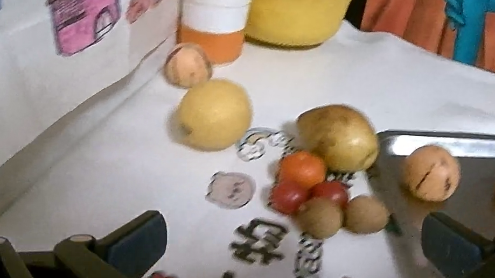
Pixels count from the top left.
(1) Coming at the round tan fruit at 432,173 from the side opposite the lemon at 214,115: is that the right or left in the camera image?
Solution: right
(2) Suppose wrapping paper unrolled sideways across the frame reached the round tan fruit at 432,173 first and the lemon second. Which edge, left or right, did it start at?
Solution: right
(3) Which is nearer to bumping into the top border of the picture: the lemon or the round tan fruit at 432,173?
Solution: the lemon
